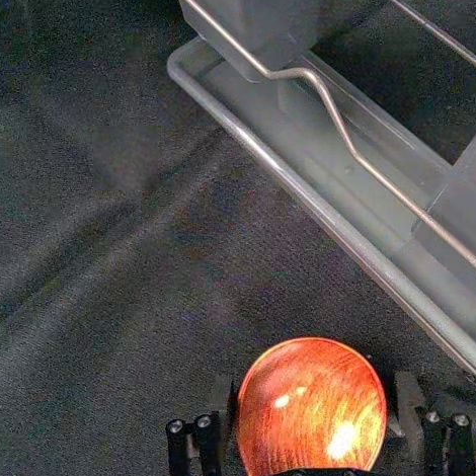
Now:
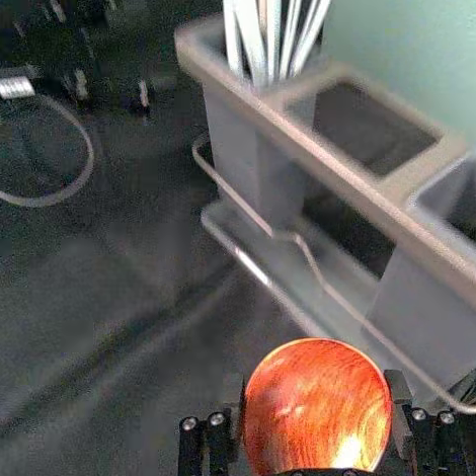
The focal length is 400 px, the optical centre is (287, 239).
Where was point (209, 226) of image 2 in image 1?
[181, 81]
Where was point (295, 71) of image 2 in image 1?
out of view
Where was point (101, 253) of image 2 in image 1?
[36, 130]
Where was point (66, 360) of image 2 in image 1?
[6, 278]
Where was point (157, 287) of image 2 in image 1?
[117, 174]
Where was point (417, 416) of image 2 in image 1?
on the gripper
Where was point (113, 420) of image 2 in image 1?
[77, 354]
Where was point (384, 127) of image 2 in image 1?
out of view
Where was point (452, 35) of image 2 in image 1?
out of view
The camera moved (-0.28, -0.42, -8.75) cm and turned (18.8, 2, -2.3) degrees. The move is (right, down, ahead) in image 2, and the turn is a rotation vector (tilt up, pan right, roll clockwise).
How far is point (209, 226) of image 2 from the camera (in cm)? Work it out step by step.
Match in image 1: (181, 81)
Lens distortion: small
Without the rotation = (181, 81) rotated by (-18.8, -2, 2.3) degrees = (177, 215)
Disparity in x = 177 - 209 = -32 px
Pixels from centre = 177 - 287 = -110 px
Depth = (focal length * move right - pixels from centre * move ahead) / disparity = (400 * (-0.28) - (-110) * (-8.75)) / (-32) = (-112 - 962.5) / (-32) = -1074.5 / (-32) = 33.6 cm
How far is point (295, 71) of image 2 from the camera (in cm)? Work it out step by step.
Match in image 1: out of view, so can't triangulate
Depth ~ 20.4 cm
